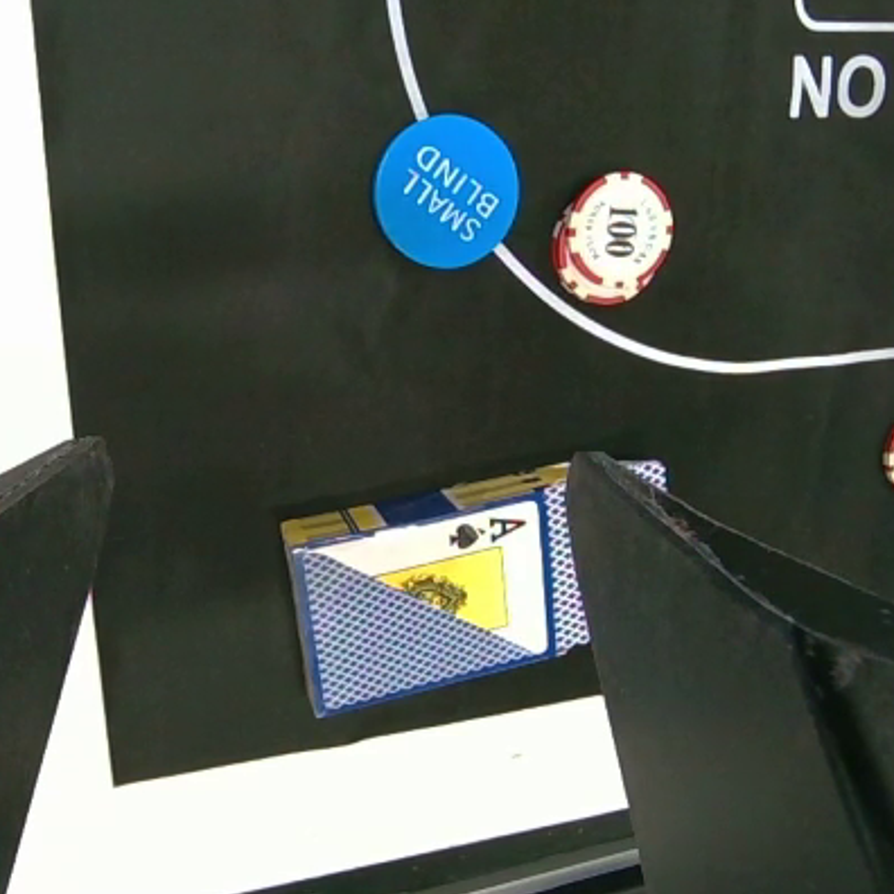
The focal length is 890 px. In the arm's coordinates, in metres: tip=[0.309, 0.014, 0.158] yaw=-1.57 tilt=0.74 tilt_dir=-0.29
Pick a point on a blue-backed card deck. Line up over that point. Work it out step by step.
Blue-backed card deck: at (436, 585)
Spot straight below the gripper: (240, 340)
Gap right in the image ≈ 0.064 m
Gap up in the image ≈ -0.084 m
Image right, in the arm's axes = (cos(yaw), sin(yaw)) = (cos(-1.57), sin(-1.57)) = (0.001, -1.000)
Image up, in the arm's axes = (-sin(yaw), cos(yaw)) = (1.000, 0.001)
Move = gap right · image right + gap up · image up = 0.064 · (0.001, -1.000) + (-0.084) · (1.000, 0.001) = (-0.084, -0.064) m
Goal = tip + move = (0.309, 0.014) + (-0.084, -0.064) = (0.225, -0.050) m
Distance to move = √((-0.084)² + (-0.064)²) = 0.106 m
Lined up before the move (within 0.02 m)? 0.106 ≥ 0.02, so no
